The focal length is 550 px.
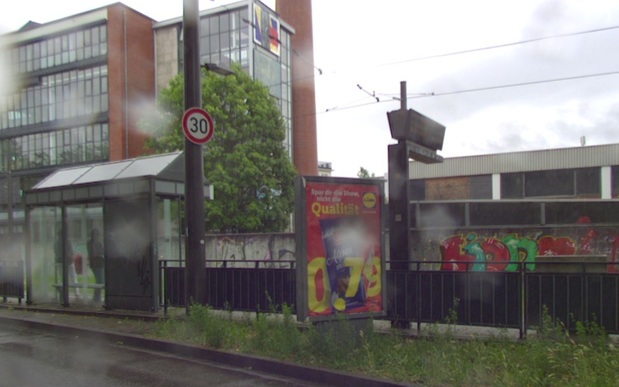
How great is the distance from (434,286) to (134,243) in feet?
19.8

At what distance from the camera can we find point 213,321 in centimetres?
758

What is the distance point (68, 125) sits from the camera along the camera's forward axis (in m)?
40.8

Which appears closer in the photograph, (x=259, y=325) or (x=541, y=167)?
(x=259, y=325)

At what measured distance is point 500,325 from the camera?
23.3 ft

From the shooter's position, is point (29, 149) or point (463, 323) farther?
point (29, 149)

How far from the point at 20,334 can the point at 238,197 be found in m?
23.1

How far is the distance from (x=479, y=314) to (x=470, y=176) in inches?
669

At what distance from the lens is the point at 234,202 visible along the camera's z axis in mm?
32688

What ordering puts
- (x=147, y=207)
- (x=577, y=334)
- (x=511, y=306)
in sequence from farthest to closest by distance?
(x=147, y=207) → (x=511, y=306) → (x=577, y=334)

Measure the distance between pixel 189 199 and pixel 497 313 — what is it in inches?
288

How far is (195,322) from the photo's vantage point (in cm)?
849

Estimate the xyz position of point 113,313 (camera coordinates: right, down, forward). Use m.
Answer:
(-3.87, 2.31, 10.82)

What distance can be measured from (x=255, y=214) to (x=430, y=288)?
2540cm

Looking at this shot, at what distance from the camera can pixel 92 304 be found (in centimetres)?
1126

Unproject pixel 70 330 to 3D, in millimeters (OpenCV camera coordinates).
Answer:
(-4298, 2394, 9838)

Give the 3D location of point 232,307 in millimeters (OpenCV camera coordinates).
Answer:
(-1324, 1907, 9419)

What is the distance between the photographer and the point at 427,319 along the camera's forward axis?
25.1 ft

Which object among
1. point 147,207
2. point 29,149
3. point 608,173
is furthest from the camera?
point 29,149

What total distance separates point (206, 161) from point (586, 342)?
27.3 m

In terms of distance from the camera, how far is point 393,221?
8068mm

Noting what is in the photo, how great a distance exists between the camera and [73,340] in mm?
9617
